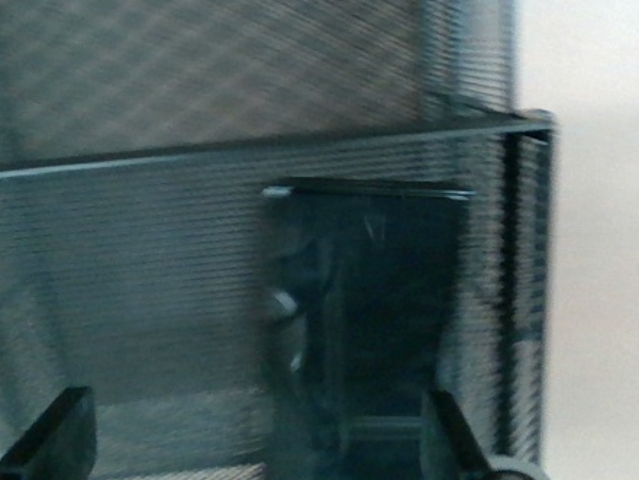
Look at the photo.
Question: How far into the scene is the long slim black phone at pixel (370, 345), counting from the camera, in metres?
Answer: In camera coordinates, the long slim black phone at pixel (370, 345) has a depth of 0.215 m.

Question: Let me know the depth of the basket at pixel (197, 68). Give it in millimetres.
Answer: Seen from the camera, the basket at pixel (197, 68) lies at a depth of 305 mm.

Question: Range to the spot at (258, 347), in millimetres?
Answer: The spot at (258, 347) appears at a camera distance of 223 mm.

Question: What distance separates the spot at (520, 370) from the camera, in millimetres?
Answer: The camera is separated from the spot at (520, 370) by 226 mm.

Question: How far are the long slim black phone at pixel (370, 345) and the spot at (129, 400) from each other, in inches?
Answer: The spot at (129, 400) lies at a distance from the long slim black phone at pixel (370, 345) of about 8.6 in.

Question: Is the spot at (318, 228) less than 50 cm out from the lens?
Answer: Yes

